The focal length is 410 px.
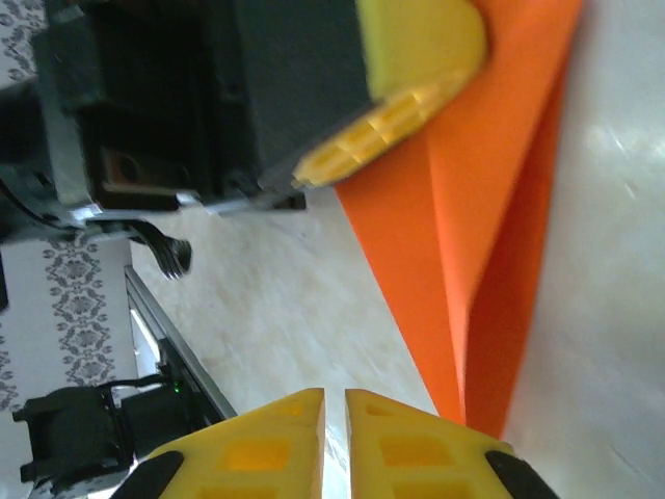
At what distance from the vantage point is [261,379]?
282mm

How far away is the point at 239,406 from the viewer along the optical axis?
32.4 centimetres

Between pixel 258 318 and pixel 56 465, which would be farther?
pixel 56 465

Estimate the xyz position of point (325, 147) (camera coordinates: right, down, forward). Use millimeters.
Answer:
(-2, -27, 105)

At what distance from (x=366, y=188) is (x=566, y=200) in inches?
2.99

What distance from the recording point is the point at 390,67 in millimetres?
93

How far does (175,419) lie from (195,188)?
1.129ft

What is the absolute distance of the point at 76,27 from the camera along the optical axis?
3.50 inches

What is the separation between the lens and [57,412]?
0.343 metres

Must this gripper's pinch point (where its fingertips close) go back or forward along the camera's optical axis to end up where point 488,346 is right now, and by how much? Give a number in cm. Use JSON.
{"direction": "forward", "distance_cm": 3.4}

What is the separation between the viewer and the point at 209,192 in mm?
114

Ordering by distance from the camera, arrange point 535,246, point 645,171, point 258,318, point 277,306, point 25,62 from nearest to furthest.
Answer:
point 645,171 < point 535,246 < point 277,306 < point 258,318 < point 25,62

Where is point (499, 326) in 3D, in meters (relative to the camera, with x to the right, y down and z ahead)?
(0.050, 0.022, 0.123)

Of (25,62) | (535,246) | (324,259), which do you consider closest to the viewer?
(535,246)

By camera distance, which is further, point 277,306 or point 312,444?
point 277,306

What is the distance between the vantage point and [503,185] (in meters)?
0.113

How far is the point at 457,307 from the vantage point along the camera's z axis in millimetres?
133

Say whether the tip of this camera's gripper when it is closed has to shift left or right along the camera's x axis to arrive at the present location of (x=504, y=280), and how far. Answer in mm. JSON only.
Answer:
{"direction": "right", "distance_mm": 50}

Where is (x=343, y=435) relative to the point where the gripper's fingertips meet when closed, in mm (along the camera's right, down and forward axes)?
(5, 58, 115)

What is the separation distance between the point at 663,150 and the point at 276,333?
0.680ft

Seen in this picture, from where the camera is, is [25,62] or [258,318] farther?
[25,62]

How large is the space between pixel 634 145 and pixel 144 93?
0.377 feet

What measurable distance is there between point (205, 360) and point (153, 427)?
0.080 m

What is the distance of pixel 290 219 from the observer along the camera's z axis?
0.712 feet

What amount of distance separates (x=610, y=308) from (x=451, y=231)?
0.156ft

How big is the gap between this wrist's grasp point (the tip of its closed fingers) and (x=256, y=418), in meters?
0.024

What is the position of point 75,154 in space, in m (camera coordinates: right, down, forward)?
(-0.059, -0.023, 0.092)
